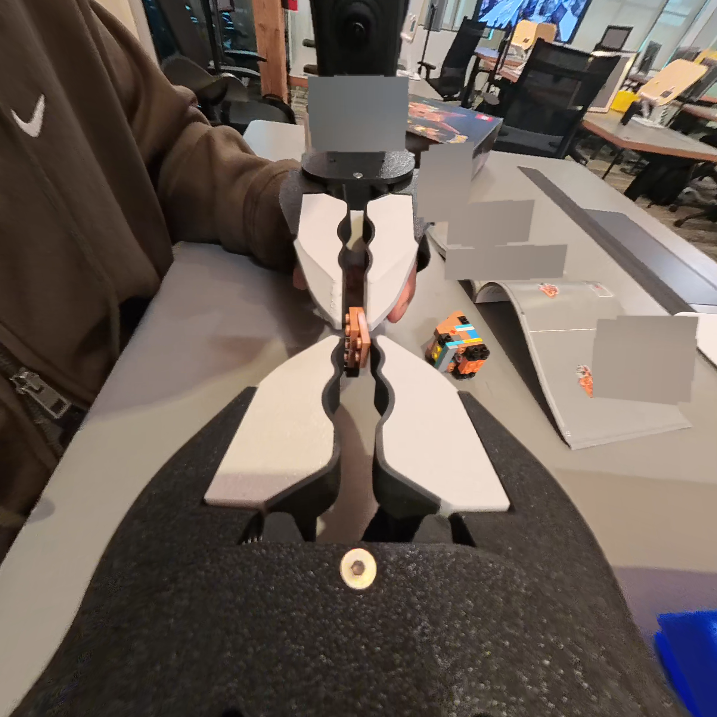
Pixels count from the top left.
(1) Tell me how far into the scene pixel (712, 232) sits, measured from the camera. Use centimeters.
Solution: Estimated at 287.0 cm.
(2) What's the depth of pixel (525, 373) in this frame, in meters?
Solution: I'd say 0.271 m.
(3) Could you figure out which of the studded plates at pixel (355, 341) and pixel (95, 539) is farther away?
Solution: Pixel (95, 539).
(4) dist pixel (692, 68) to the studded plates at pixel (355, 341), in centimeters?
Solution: roughly 333.4 cm
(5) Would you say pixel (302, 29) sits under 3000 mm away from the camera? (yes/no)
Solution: no
